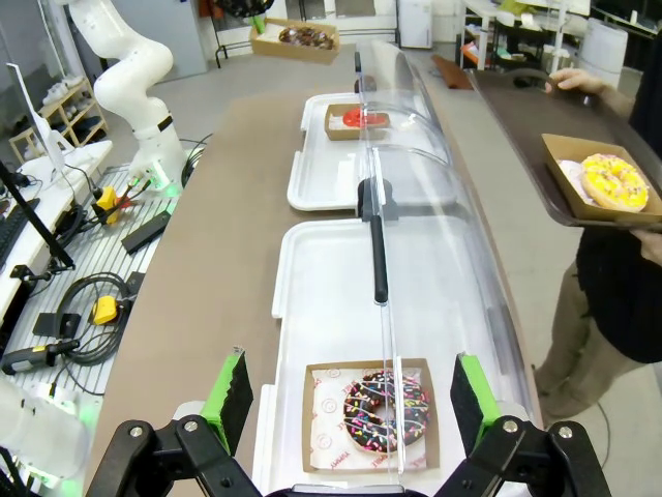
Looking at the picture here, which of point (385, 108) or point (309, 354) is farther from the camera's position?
point (385, 108)

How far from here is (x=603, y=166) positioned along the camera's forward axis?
0.35 m

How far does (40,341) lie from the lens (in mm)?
681

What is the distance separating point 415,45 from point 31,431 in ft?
14.75

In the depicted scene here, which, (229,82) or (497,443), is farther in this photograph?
(229,82)

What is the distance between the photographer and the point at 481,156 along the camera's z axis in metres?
2.22

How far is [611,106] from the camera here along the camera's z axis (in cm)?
46.3

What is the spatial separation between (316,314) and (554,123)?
0.44 meters

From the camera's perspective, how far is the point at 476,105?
8.871ft

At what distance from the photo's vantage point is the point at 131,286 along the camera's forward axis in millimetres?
759

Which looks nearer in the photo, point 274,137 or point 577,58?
point 274,137

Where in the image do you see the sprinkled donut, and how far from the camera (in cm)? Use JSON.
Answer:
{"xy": [385, 411], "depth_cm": 38.2}

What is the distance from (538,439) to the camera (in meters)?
0.09

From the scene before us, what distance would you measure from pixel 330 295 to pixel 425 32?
412.9 cm

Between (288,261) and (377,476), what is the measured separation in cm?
32.7

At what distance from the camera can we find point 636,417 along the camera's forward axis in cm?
103.8

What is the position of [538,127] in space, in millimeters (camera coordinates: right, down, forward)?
(282, -177, 438)

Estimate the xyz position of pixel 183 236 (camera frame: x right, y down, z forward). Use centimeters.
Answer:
(-27.6, -3.8, 65.8)
